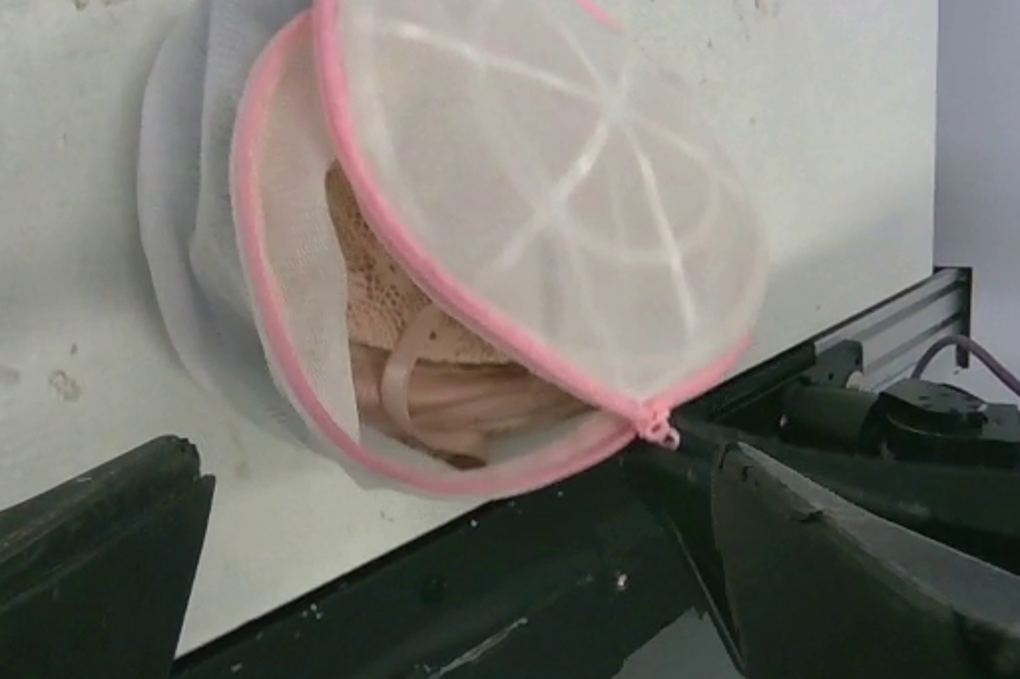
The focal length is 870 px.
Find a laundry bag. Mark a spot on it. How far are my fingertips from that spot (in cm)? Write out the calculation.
Where the fingertips would meet: at (453, 457), depth ≈ 14.9 cm
Laundry bag: at (455, 239), depth ≈ 20.5 cm
Ahead = object depth - fingertip depth = 20.5 - 14.9 = 5.6 cm
Right of the fingertips ≈ -0.2 cm
Down from the fingertips ≈ -4.5 cm
Total distance = √(ahead² + right² + down²) = √(5.6² + (-0.2)² + (-4.5)²) = 7.2 cm
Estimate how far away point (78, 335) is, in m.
0.275
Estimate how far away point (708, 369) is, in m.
0.247
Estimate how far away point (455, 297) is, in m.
0.202
